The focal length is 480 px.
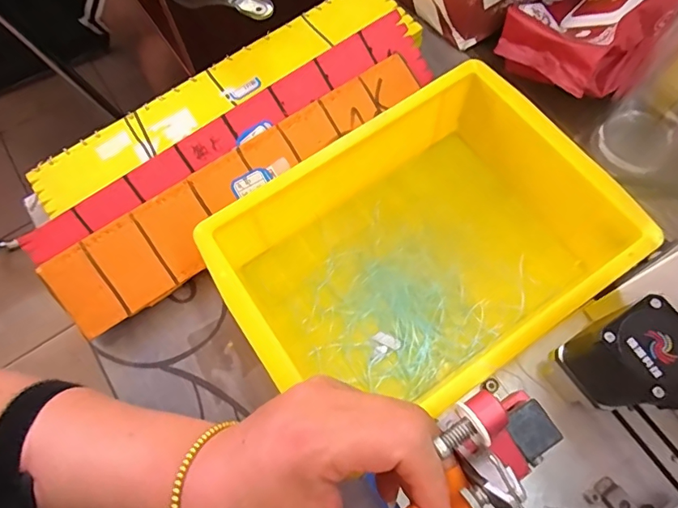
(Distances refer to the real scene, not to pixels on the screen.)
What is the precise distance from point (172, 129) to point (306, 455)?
12.26 inches

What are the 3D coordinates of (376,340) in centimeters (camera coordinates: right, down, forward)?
(2.7, 6.3, 35.0)

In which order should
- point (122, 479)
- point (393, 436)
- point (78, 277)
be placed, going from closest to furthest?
1. point (393, 436)
2. point (122, 479)
3. point (78, 277)

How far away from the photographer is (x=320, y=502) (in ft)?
0.653

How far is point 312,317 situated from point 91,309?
0.161 metres

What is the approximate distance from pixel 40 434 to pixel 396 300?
234 mm

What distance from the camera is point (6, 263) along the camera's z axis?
1.227 meters

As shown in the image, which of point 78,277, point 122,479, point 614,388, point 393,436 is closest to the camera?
point 393,436

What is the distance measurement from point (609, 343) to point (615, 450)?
4.18 inches

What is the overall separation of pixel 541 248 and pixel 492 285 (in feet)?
0.160

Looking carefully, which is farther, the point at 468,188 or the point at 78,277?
the point at 468,188

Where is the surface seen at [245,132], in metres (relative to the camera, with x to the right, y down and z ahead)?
(-0.076, -0.098, 0.383)

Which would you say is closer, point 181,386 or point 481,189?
point 181,386

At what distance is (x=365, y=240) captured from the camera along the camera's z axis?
38.0cm

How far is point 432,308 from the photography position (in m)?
0.350

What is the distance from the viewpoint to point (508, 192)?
386 mm

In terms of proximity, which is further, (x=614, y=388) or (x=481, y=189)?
(x=481, y=189)

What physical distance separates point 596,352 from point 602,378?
0.015 metres

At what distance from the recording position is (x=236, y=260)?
364mm

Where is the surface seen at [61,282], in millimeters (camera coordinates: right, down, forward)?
(-200, 21, 343)

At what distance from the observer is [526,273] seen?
36.1cm

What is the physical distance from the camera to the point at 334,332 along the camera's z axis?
1.155 feet

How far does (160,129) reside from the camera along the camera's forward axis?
403 mm
